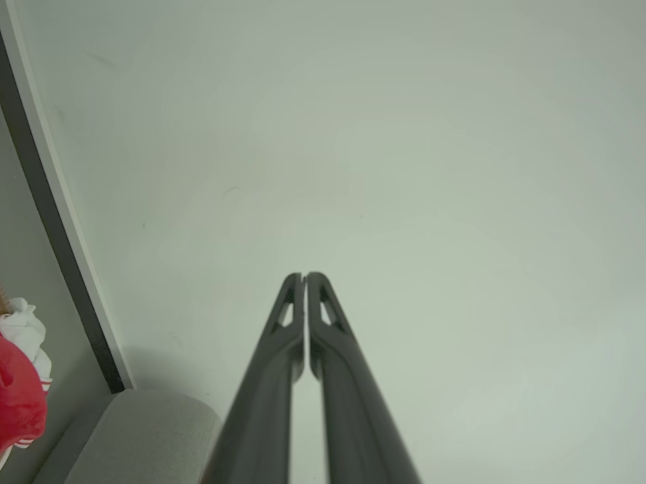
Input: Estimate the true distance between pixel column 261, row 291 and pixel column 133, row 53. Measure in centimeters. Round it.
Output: Approx. 47 centimeters.
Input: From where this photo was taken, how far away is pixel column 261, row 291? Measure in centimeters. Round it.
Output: Approx. 69 centimeters.
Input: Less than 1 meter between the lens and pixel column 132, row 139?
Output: Yes.
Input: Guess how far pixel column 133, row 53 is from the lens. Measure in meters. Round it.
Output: Approx. 0.48 meters.
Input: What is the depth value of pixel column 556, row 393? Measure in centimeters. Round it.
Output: Approx. 85 centimeters.
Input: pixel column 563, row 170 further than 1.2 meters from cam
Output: No.
